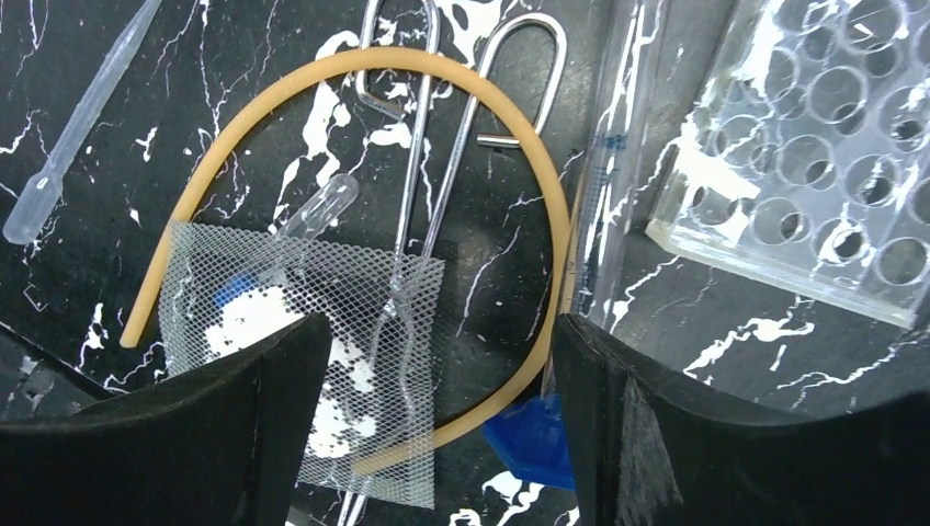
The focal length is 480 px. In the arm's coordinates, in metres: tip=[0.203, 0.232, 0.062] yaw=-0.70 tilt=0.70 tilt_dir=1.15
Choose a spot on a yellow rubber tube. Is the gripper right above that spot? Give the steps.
Yellow rubber tube: pixel (405, 59)
Where the gripper would land: (469, 284)
Gap right in the picture ≈ -0.023 m
Gap up in the picture ≈ 0.086 m
Picture right, in the arm's axes = (cos(yaw), sin(yaw)) = (cos(-0.70), sin(-0.70)) = (0.765, -0.644)
Picture up, in the arm's axes = (-sin(yaw), cos(yaw)) = (0.644, 0.765)
Move = gap right × picture right + gap up × picture up = -0.023 × (0.765, -0.644) + 0.086 × (0.644, 0.765) = (0.038, 0.081) m
Target = tip + move = (0.203, 0.232) + (0.038, 0.081) = (0.241, 0.313) m
Length of the move = √(0.038² + 0.081²) = 0.089 m
Lined up (within 0.02 m)? 0.089 ≥ 0.02, so no
